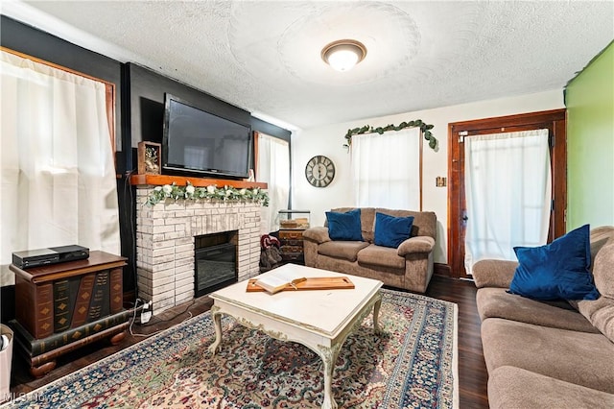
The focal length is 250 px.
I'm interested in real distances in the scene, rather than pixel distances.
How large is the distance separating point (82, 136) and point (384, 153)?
3.76 m

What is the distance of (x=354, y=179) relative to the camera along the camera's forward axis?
436 centimetres

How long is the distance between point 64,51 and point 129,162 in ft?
3.31

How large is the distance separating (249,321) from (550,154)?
13.0 ft

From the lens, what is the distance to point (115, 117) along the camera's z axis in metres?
2.48

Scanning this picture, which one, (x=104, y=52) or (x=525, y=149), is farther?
(x=525, y=149)

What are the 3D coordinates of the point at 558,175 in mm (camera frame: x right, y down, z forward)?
(3088, -359, 3092)

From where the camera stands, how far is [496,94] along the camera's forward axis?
3.26 m

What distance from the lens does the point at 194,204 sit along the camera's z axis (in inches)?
111

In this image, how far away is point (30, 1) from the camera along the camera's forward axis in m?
1.71

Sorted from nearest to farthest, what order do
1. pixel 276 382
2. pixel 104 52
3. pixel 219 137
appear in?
pixel 276 382 → pixel 104 52 → pixel 219 137

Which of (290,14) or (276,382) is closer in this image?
(276,382)

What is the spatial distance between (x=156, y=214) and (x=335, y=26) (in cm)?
227

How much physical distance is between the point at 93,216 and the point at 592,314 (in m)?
3.73

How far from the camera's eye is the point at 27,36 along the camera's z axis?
1.96 metres

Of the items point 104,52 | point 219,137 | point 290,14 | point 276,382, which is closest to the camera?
point 276,382

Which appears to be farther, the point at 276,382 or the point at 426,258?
the point at 426,258

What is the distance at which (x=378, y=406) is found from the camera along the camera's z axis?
4.43 feet

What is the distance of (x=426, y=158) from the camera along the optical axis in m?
3.84

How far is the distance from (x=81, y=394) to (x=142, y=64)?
109 inches

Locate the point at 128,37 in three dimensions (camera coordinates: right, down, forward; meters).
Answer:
(-1.50, -1.39, 2.11)

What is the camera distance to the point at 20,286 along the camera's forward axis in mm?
1755

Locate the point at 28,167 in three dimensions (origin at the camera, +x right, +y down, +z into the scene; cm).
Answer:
(-216, -29, 196)
